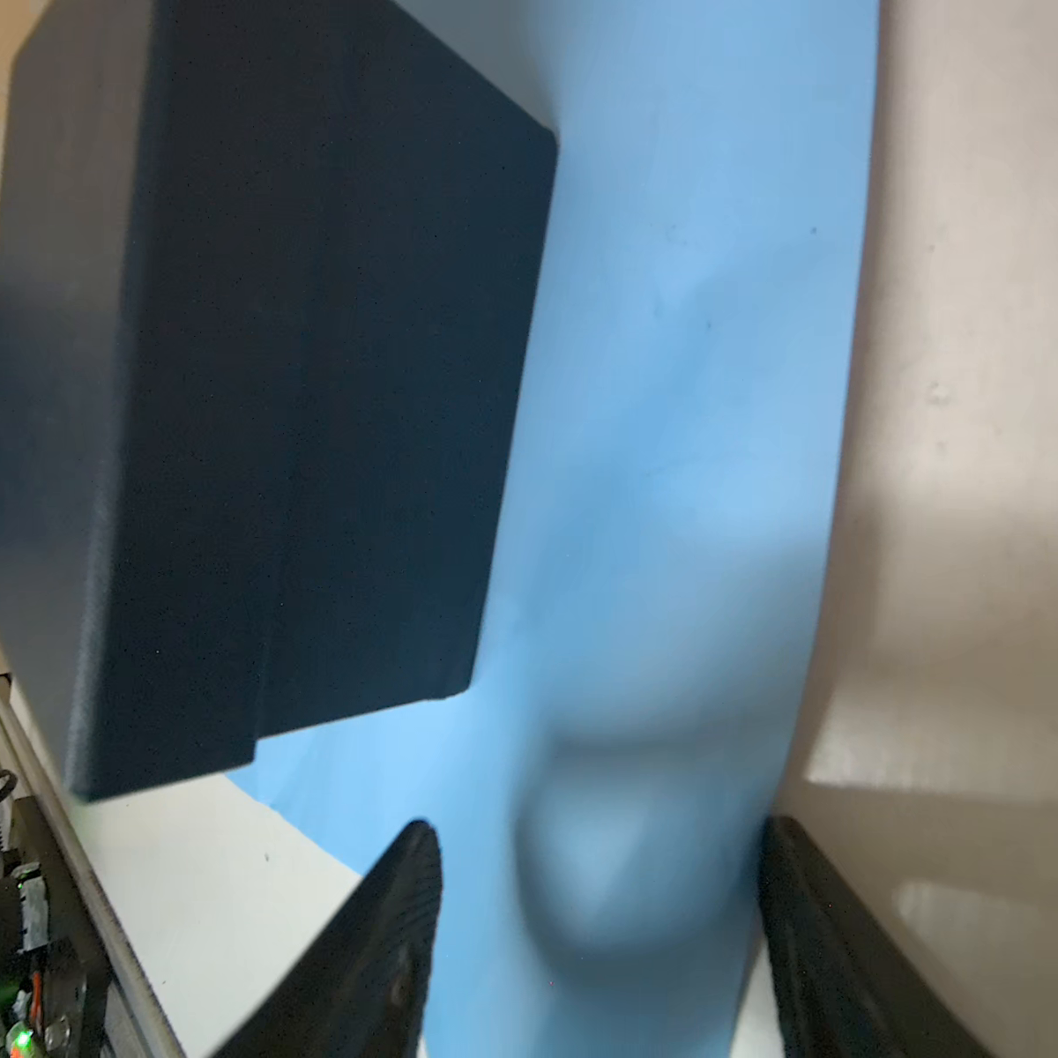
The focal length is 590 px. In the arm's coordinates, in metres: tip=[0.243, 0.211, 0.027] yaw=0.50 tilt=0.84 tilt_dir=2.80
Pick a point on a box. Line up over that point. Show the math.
Box: pixel (286, 367)
Spot straight below the gripper: (596, 852)
Offset right in the picture: about -0.033 m
Offset up in the picture: about 0.071 m
Picture right, in the arm's axes = (cos(yaw), sin(yaw)) = (cos(0.50), sin(0.50)) = (0.878, 0.479)
Picture up, in the arm's axes = (-sin(yaw), cos(yaw)) = (-0.479, 0.878)
Move = offset right * picture right + offset up * picture up = -0.033 * (0.878, 0.479) + 0.071 * (-0.479, 0.878) = (-0.063, 0.047) m
Target = tip + move = (0.243, 0.211) + (-0.063, 0.047) = (0.180, 0.258) m
Length of the move = sqrt((-0.063)^2 + 0.047^2) = 0.079 m
Lined up to begin with (within 0.02 m)? 0.079 >= 0.02, so no
